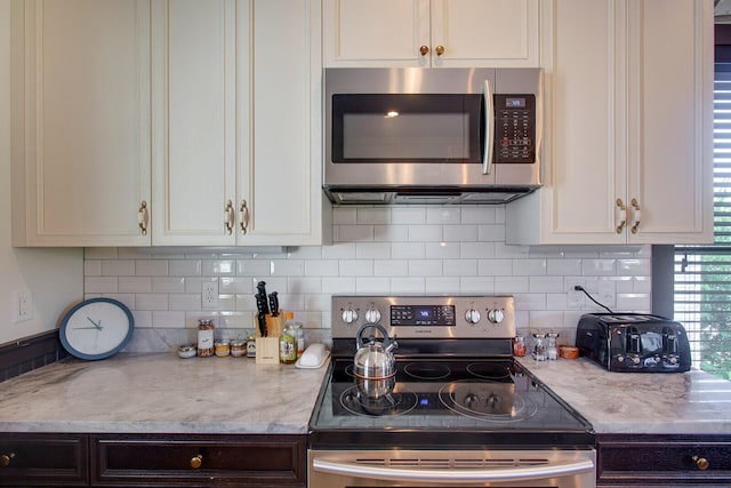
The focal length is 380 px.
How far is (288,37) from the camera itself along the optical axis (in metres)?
1.42

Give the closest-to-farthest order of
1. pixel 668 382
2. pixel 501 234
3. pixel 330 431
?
pixel 330 431 < pixel 668 382 < pixel 501 234

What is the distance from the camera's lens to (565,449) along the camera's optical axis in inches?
41.3

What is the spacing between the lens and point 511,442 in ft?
3.43

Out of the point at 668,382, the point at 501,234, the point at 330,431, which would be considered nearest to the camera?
the point at 330,431

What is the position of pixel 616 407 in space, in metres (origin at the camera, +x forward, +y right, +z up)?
(1.15, 0.76, -0.50)

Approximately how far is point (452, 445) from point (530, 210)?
92 cm

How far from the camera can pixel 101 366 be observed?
1561 mm

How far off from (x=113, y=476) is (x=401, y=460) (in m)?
0.84

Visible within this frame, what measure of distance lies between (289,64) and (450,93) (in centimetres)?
61

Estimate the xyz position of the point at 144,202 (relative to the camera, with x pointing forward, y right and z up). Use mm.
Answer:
(1440, -843, 157)

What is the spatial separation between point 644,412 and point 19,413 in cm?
185

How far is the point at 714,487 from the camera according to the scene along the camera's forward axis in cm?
109

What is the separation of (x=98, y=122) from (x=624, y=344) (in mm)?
2193

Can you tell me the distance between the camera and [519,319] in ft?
5.79

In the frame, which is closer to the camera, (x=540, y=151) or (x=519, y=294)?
(x=540, y=151)

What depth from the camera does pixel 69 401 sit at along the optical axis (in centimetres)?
120

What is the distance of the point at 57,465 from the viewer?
3.61 feet

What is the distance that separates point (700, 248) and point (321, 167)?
184cm

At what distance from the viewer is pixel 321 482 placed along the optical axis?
1058 millimetres

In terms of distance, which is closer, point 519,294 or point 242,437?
point 242,437

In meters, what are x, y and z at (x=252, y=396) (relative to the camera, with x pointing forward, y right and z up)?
(1.25, -0.37, -0.50)
